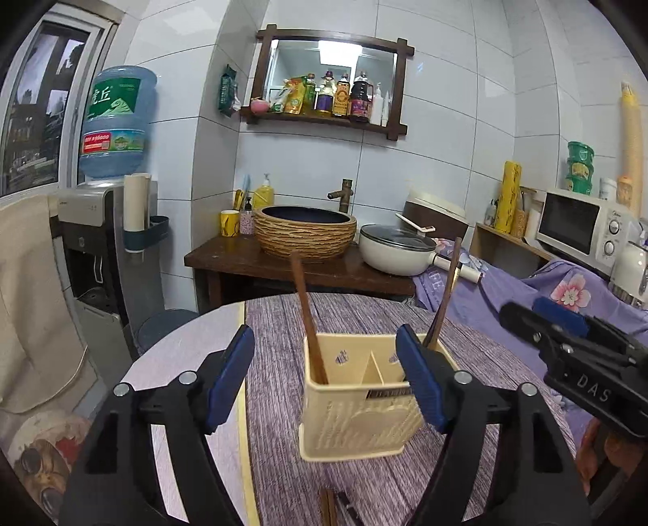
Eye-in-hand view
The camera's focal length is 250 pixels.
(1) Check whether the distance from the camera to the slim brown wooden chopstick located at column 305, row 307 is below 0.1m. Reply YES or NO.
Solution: NO
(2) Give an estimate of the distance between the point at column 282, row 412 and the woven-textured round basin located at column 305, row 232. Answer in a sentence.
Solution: The direct distance between the point at column 282, row 412 and the woven-textured round basin located at column 305, row 232 works out to 55.8cm.
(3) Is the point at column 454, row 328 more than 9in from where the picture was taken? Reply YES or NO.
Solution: YES
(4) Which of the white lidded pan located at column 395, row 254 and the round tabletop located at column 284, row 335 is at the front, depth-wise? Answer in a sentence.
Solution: Comparing the white lidded pan located at column 395, row 254 and the round tabletop located at column 284, row 335, the smaller distance from the camera belongs to the round tabletop.
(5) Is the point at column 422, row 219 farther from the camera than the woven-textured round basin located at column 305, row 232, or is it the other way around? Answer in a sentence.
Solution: Out of the point at column 422, row 219 and the woven-textured round basin located at column 305, row 232, the one further from the camera is the point at column 422, row 219.
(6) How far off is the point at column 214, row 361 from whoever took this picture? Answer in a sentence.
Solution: In this image, the depth of the point at column 214, row 361 is roughly 8.4cm.
